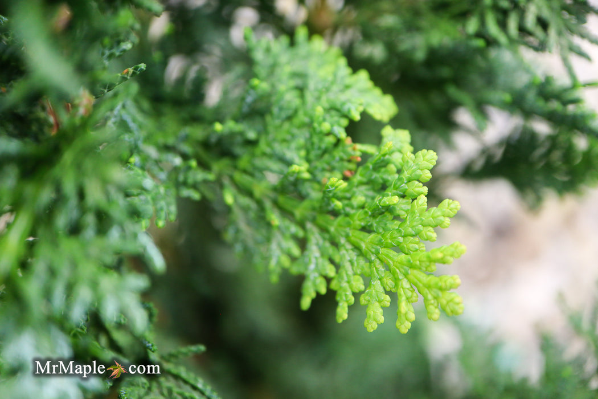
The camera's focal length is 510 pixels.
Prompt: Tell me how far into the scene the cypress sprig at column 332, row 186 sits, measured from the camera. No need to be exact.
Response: 8 centimeters

